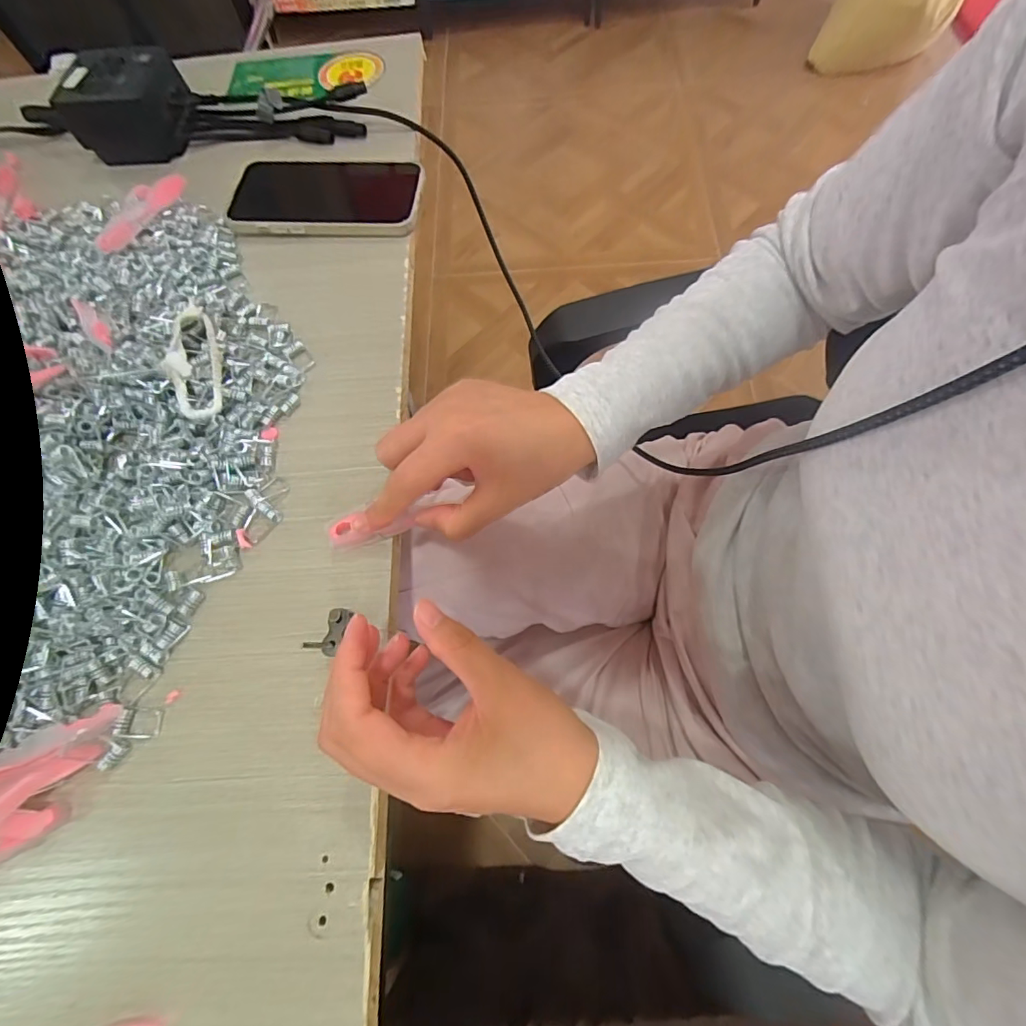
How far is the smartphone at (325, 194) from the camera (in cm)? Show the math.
Opposite edges: (231, 199), (419, 201)
Physical span across the view ≈ 14.9 cm
Apparent span = √((419 - 231)² + (201 - 199)²) = 188 px
Focal length ≈ 490 px
Depth = focal length × physical span / apparent span = 490 × 14.9 / 188 = 38.8 cm
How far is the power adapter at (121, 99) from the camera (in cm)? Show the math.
Opposite edges: (49, 103), (193, 103)
Physical span across the view ≈ 12.2 cm
Apparent span = 193 - 49 = 144 px
Depth = focal length × physical span / apparent span = 490 × 12.2 / 144 = 41.5 cm
